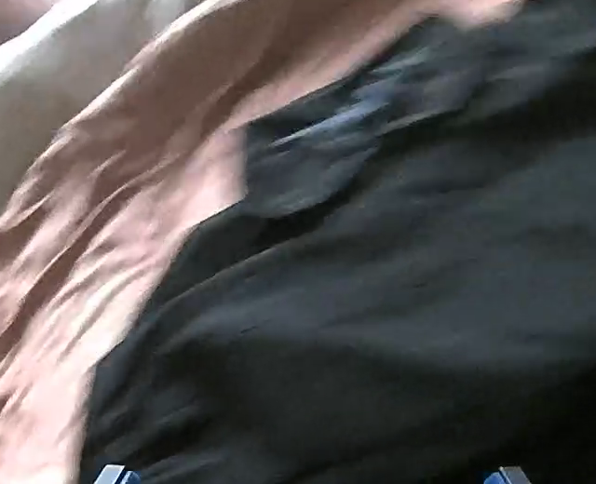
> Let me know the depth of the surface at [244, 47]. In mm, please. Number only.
585
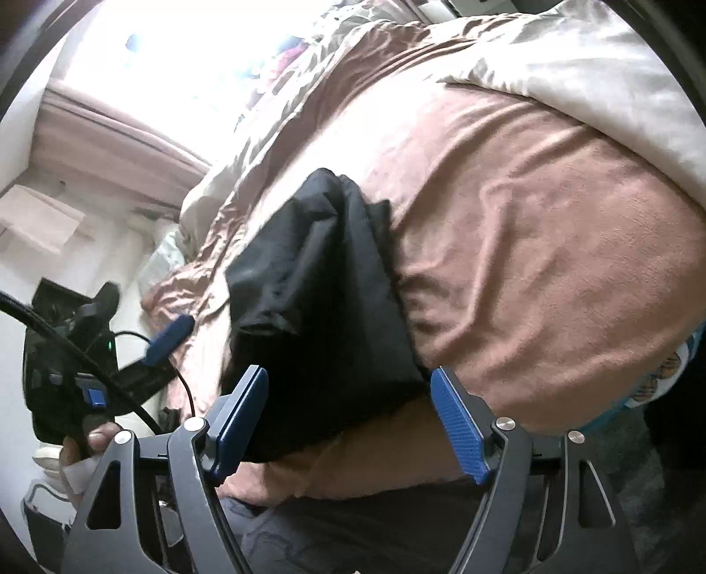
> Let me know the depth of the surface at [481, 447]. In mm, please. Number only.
66
